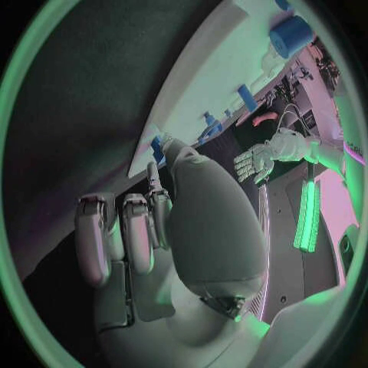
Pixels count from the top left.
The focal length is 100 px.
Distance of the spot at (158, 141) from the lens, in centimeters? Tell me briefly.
In camera coordinates, the spot at (158, 141) has a depth of 12.4 centimeters.
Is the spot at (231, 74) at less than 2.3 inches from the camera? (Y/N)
N
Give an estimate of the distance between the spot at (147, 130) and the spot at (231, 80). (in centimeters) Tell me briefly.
The real-world distance between the spot at (147, 130) and the spot at (231, 80) is approximately 10.6 centimeters.
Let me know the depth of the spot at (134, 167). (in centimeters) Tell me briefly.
The spot at (134, 167) lies at roughly 16.1 centimeters from the camera.
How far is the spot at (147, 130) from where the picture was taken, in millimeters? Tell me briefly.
The spot at (147, 130) has a depth from the camera of 104 millimeters.
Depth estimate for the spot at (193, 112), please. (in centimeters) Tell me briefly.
The camera is separated from the spot at (193, 112) by 11.0 centimeters.
